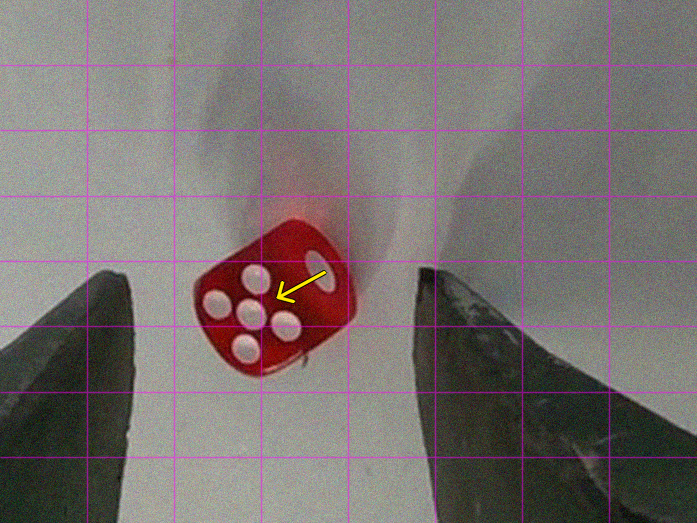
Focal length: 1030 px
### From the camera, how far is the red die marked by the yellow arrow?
15.5cm.

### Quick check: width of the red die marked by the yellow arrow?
2.5cm.

